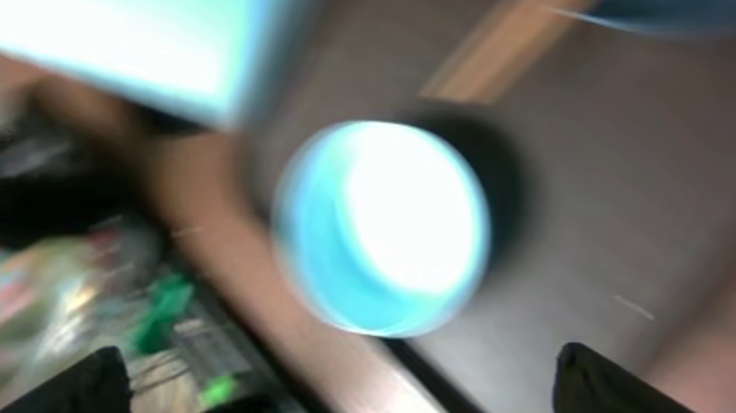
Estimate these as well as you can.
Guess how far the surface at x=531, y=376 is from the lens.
Approximately 310 mm.
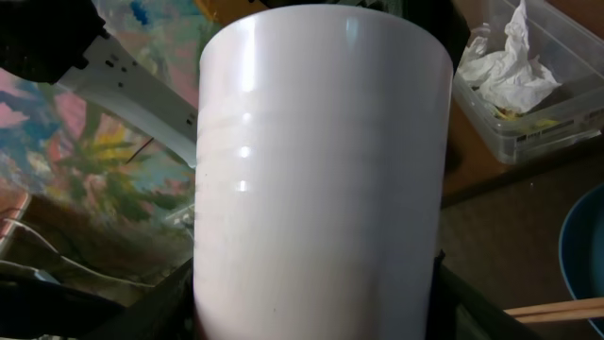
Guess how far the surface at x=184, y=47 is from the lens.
Approximately 916 mm.
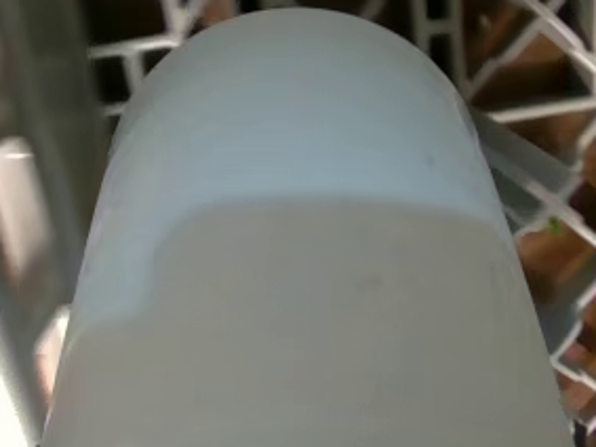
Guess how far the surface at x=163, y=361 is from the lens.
Approximately 67 mm.
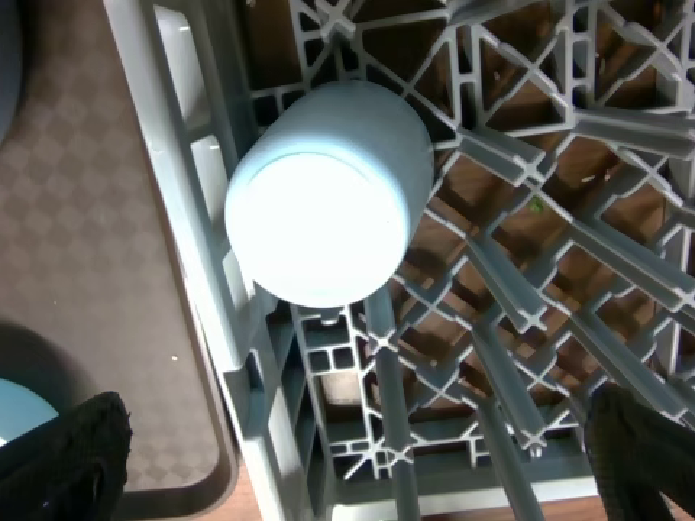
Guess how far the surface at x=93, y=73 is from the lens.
Approximately 218 mm.
